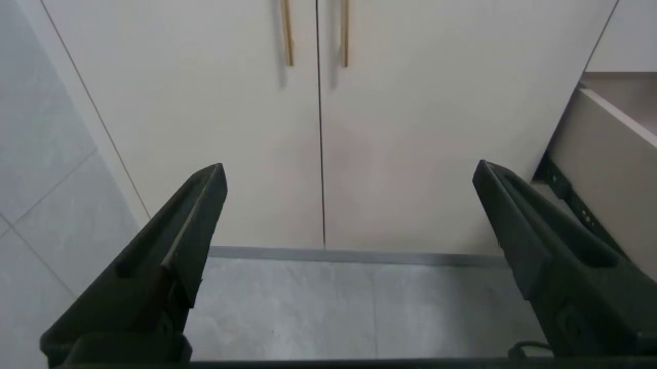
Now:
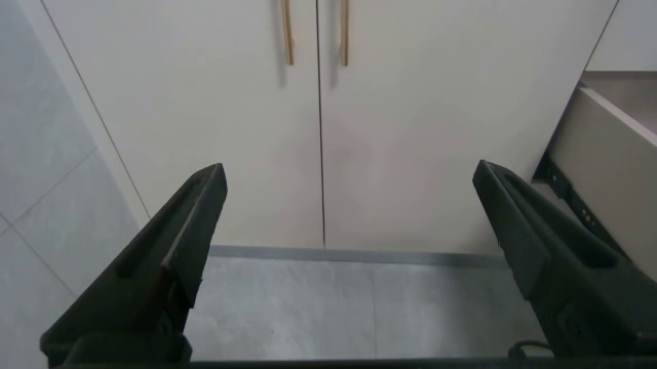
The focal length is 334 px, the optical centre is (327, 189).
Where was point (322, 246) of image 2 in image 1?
[322, 247]
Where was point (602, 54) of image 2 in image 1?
[601, 55]
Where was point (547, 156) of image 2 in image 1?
[547, 157]
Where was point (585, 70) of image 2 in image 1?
[585, 71]
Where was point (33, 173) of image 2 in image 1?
[33, 174]
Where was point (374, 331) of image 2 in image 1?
[374, 332]
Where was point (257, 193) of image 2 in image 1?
[257, 194]
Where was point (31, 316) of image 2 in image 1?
[31, 317]
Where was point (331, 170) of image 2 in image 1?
[331, 171]
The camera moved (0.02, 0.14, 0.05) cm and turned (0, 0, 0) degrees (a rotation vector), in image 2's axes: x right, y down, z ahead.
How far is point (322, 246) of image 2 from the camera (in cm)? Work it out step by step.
Same point in image 1: (322, 247)
Lens distortion: small
Corrected for the turn = (322, 247) rotated by (0, 0, 0) degrees = (322, 247)
Disparity in y = 247 - 246 = 1 px, too small to triangulate
Depth by eye ≈ 84.9 cm
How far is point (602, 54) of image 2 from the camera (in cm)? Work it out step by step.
Same point in image 1: (601, 55)
Lens distortion: small
Corrected for the turn = (601, 55) rotated by (0, 0, 0) degrees = (601, 55)
Disparity in x = 601 - 602 = -1 px, too small to triangulate
Depth by eye ≈ 51.1 cm
